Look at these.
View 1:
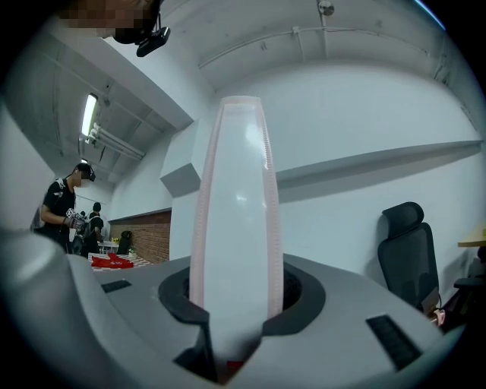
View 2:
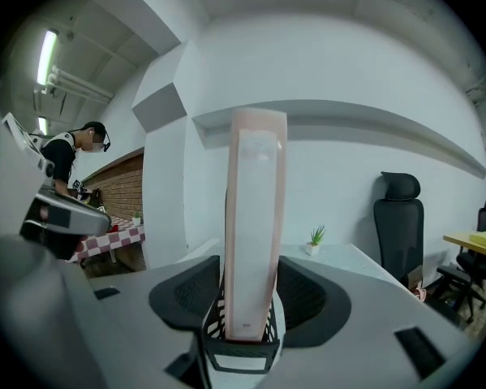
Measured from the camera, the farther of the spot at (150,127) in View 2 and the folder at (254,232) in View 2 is the spot at (150,127) in View 2.
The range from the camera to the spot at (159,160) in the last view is 67.3 cm.
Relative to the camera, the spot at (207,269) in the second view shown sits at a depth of 8.6 cm.
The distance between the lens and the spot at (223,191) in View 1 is 6.5 cm.
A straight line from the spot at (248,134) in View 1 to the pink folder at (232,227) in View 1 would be 6.8 cm long.
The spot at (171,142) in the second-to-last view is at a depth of 101.5 cm.
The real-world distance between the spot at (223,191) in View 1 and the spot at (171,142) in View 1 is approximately 130.3 cm.
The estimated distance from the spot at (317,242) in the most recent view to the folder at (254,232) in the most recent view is 56.6 cm.
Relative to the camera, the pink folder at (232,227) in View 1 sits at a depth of 5.9 cm.
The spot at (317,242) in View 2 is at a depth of 49.7 cm.
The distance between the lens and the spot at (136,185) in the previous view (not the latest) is 183.2 cm.
